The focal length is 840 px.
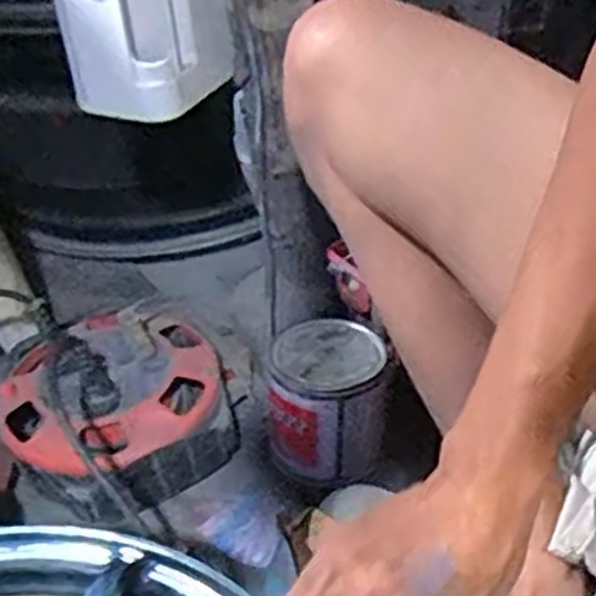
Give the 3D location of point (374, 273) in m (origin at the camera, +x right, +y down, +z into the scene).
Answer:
(0.051, -0.014, 0.557)

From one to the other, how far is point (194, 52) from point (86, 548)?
39.6 centimetres

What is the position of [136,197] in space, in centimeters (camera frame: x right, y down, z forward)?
(-20.5, -12.4, 111.3)

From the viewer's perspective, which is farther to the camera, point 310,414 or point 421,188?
point 310,414

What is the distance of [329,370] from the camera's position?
27.78 inches

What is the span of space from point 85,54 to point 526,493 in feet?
1.59

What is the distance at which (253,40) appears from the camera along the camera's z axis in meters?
0.70

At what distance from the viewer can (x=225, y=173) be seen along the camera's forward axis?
3.626 feet

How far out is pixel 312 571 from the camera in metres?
0.38

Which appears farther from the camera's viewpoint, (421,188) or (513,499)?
(421,188)

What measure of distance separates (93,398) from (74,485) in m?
0.08

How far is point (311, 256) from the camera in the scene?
808mm

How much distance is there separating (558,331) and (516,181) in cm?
12.0

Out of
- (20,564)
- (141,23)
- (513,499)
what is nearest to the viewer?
(513,499)

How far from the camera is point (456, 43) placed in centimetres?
49.1

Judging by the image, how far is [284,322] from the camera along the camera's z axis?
821mm

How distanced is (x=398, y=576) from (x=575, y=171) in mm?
201

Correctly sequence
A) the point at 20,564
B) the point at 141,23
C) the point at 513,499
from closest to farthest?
the point at 513,499 < the point at 20,564 < the point at 141,23

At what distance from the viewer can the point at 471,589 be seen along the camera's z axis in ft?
1.20

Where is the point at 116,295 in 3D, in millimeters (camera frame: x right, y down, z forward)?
(-211, 1, 1007)

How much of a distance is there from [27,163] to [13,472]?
502mm

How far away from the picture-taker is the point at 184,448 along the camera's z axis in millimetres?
734
